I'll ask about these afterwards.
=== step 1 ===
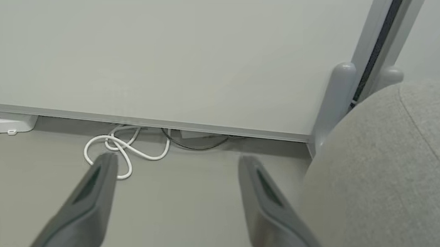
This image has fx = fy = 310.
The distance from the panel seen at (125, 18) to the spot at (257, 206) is 21.2 inches.
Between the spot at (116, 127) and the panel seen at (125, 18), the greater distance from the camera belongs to the spot at (116, 127).
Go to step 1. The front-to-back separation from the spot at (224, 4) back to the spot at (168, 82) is 3.2 inches.
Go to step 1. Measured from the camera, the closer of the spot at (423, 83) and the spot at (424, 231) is the spot at (424, 231).
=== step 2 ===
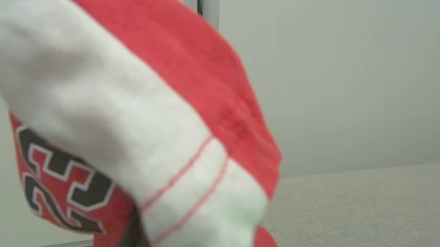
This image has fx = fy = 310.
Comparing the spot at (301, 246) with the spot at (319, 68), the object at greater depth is the spot at (319, 68).
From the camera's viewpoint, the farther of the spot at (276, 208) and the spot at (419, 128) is the spot at (419, 128).
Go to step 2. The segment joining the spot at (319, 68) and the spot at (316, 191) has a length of 16.2 inches.
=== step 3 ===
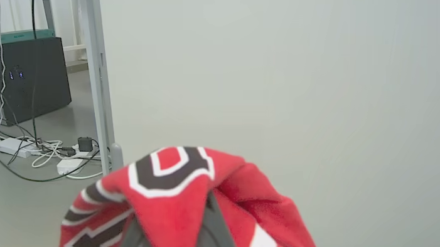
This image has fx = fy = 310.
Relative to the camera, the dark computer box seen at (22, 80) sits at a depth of 68.0 inches.
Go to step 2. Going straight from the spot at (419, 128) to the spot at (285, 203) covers 28.2 inches.
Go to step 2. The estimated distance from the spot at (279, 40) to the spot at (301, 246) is 20.4 inches.
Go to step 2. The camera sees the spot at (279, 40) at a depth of 29.4 inches.
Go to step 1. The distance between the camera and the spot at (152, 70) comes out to 23.6 inches.
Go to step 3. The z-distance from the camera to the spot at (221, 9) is 25.3 inches.
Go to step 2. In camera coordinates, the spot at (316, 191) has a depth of 18.7 inches.
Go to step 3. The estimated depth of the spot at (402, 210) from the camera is 24.2 inches.
